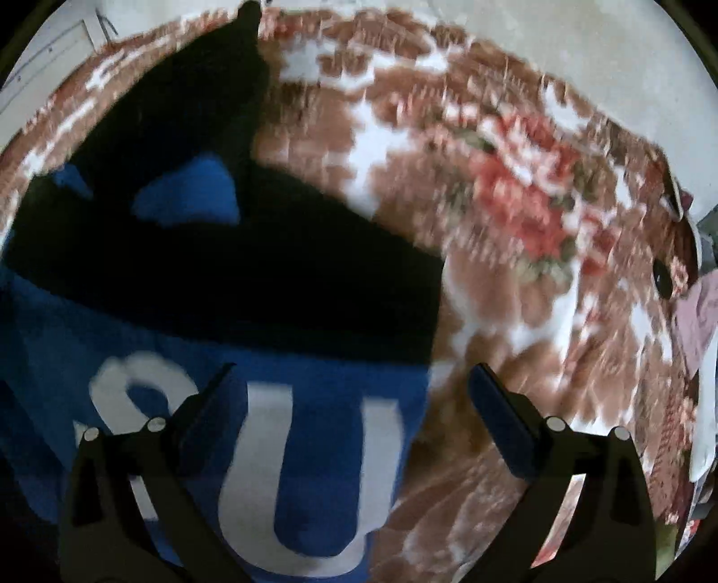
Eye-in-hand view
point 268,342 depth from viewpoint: 137 millimetres.
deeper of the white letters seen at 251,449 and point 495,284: Point 495,284.
